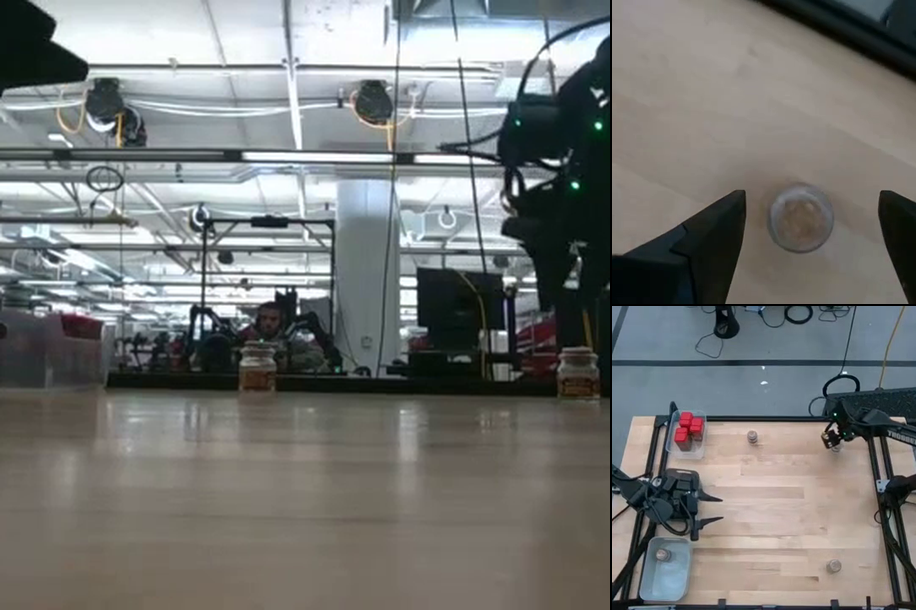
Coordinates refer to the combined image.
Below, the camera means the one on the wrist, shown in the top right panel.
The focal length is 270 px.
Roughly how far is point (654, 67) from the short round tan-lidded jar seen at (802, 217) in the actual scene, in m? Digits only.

0.159

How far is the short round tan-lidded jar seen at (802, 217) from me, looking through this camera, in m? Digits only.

0.153

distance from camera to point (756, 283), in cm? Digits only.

20.2

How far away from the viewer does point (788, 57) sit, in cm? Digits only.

21.6

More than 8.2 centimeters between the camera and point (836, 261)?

yes

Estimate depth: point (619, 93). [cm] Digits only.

21.3

